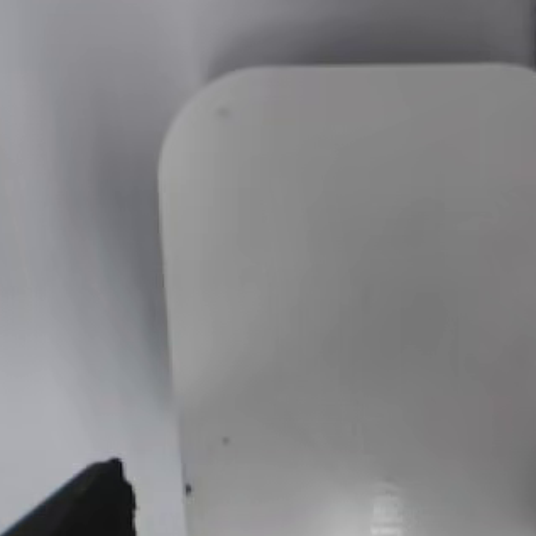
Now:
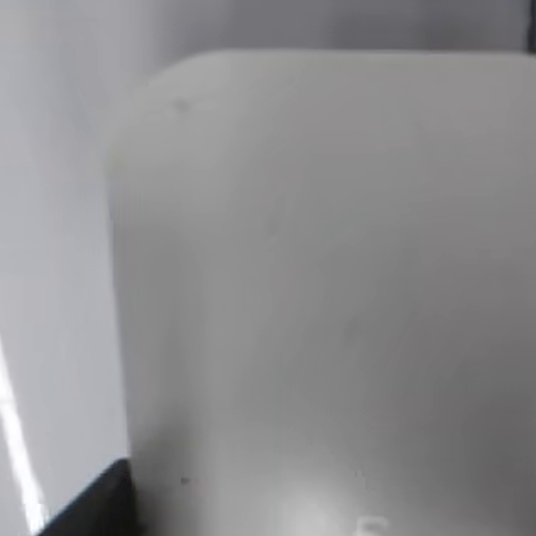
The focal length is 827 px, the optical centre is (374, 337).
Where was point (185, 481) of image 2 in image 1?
moved
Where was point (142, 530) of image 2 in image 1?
on the gripper
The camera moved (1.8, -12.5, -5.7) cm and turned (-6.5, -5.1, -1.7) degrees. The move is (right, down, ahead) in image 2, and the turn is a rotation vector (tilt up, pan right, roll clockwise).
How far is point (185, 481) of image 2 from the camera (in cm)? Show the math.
Match in image 1: it moved, so can't triangulate
Estimated depth ≈ 11.0 cm
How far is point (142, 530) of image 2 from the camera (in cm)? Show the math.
Match in image 1: it moves with the camera, so can't triangulate
Estimated depth ≈ 10.7 cm
